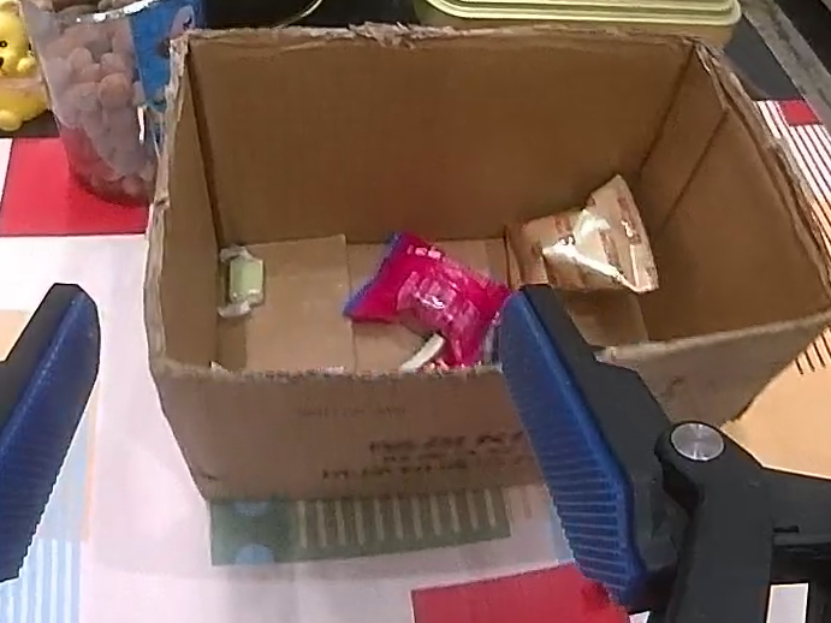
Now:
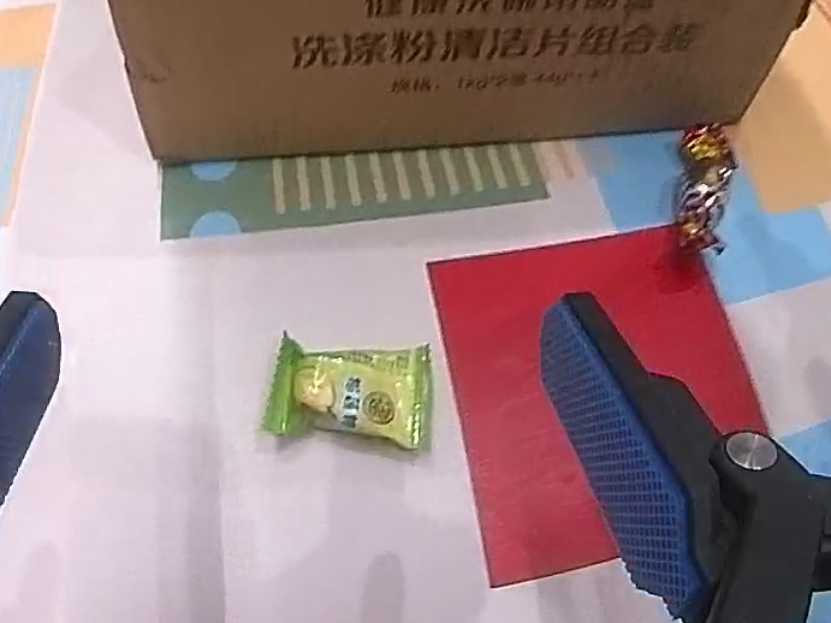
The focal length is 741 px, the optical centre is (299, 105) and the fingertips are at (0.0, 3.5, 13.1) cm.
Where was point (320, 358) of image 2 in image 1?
out of view
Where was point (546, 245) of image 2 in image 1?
[504, 576]
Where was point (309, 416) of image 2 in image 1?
out of view
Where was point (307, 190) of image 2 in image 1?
[324, 529]
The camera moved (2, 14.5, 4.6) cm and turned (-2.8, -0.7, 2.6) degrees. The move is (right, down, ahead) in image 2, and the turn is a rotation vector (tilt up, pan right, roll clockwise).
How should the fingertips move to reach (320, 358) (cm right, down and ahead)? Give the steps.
Same point in image 1: out of view, so can't triangulate
Depth ~ 19.8 cm
Right of the camera ~ 0.6 cm
Down from the camera ~ 7.1 cm
Offset = (right, down, depth) - fingertips = (0.6, 7.1, 19.8) - (0.0, 3.5, 13.1) = (0.6, 3.6, 6.7) cm
Would closing now pinch that exact spot? no
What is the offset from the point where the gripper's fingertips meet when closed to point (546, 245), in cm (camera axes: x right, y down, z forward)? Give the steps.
Same point in image 1: (504, 576)
Lens distortion: too large to triangulate
Depth ~ 23.3 cm
Right of the camera ~ 8.2 cm
Down from the camera ~ 4.7 cm
Offset = (right, down, depth) - fingertips = (8.2, 4.7, 23.3) - (0.0, 3.5, 13.1) = (8.2, 1.2, 10.2) cm
Would closing now pinch that exact spot? no
